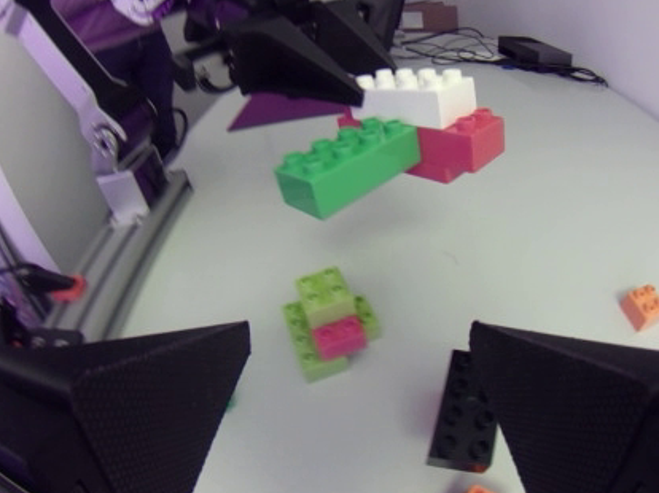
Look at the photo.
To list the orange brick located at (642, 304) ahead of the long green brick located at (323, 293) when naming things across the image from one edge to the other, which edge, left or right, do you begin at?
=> Right
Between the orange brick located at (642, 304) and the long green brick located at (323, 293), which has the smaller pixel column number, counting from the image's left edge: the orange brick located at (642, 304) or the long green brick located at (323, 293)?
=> The long green brick
